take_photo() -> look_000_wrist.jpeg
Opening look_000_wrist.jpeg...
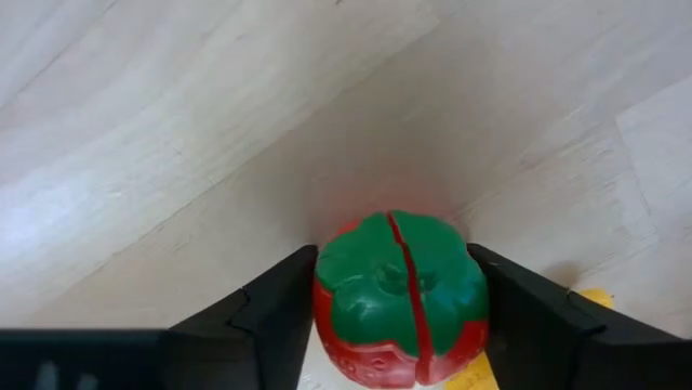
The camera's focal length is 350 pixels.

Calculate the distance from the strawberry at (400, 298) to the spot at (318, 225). 44 mm
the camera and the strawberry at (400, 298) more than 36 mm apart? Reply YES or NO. YES
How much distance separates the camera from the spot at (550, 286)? 72 mm
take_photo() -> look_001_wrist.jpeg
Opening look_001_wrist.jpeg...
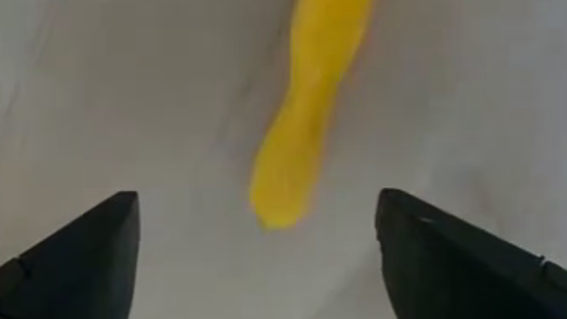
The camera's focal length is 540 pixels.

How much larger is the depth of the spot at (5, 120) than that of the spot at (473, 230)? 43 mm
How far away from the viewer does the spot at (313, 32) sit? 124 mm
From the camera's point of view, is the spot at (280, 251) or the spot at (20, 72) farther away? the spot at (280, 251)
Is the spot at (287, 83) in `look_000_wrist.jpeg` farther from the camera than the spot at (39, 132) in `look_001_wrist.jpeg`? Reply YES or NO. NO
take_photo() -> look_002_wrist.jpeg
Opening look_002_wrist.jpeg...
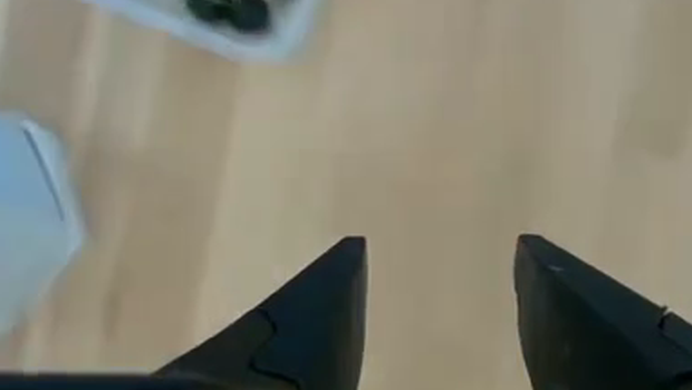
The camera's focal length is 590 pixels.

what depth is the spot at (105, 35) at 377 mm
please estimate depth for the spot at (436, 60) 365 mm
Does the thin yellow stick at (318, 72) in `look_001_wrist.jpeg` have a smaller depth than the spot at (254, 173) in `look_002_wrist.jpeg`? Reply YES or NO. YES
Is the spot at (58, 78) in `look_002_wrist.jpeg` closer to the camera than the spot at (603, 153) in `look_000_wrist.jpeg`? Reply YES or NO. NO
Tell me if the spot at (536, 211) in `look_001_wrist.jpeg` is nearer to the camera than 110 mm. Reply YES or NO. NO
